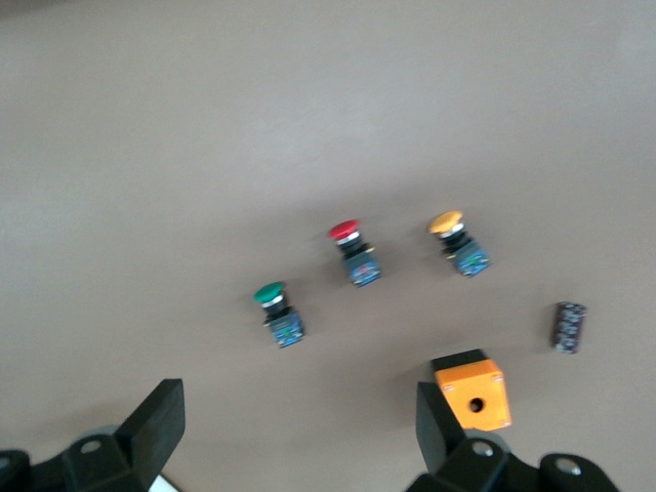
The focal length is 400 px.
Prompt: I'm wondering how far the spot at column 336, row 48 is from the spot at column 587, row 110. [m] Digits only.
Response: 0.307

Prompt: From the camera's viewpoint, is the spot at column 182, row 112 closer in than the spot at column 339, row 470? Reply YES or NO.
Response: YES

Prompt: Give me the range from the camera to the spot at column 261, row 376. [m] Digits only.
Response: 0.549

